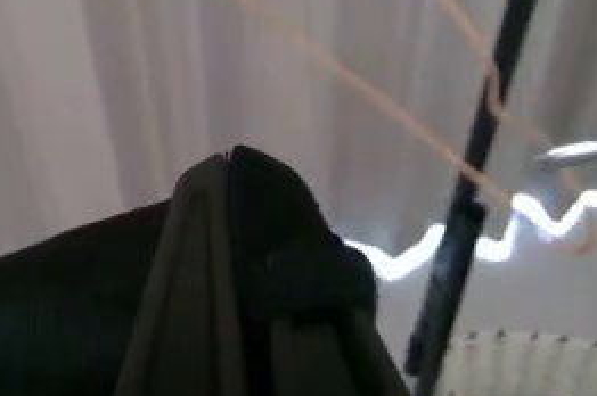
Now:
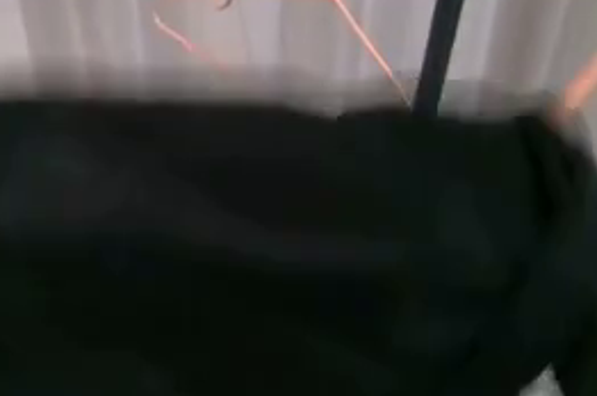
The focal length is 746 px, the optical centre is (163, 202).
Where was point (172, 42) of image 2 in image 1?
out of view
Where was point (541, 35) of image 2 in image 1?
out of view
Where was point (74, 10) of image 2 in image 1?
out of view
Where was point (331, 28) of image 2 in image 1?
out of view
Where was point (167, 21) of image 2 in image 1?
out of view
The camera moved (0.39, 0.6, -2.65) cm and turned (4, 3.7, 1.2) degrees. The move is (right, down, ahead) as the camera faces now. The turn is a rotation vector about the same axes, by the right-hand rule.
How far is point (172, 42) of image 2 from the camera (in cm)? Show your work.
In image 1: out of view, so can't triangulate
Depth by eye ≈ 116.1 cm
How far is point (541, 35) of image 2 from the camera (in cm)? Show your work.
In image 1: out of view, so can't triangulate
Depth by eye ≈ 137.1 cm
